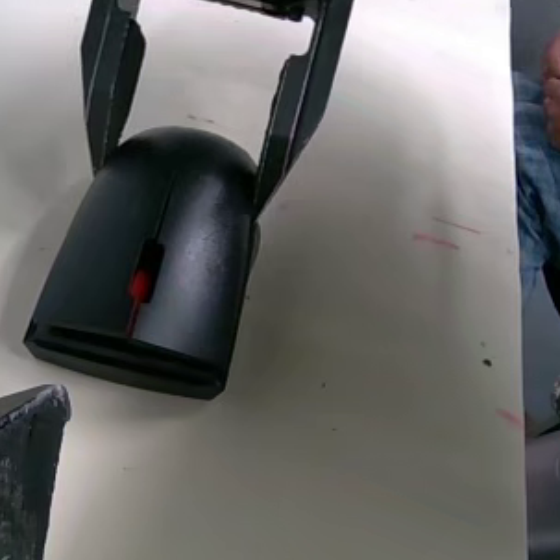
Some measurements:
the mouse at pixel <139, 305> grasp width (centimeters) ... 5.7
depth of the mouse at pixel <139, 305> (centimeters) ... 19.5
